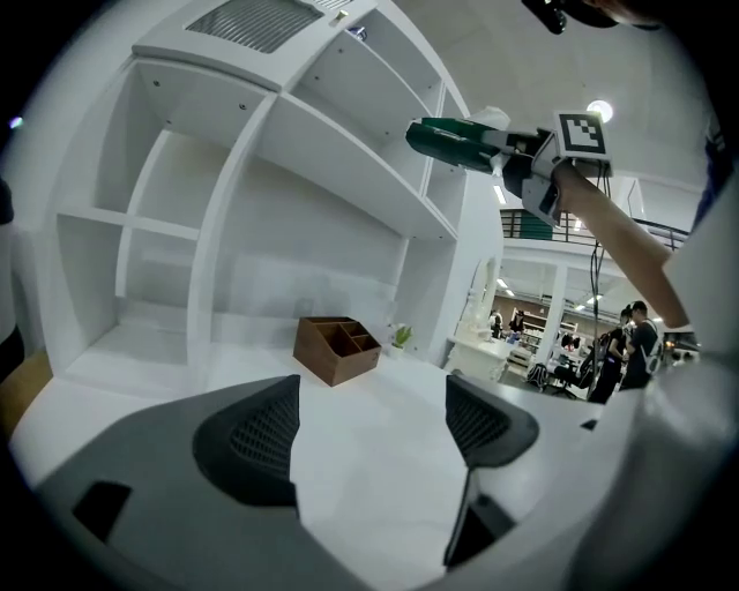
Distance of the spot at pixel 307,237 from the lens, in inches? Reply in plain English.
21 in from the camera.

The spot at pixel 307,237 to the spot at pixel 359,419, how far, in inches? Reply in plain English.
Roughly 20 in.

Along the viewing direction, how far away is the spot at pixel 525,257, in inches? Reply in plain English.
I'd say 125 in.

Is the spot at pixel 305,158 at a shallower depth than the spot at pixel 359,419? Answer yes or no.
no

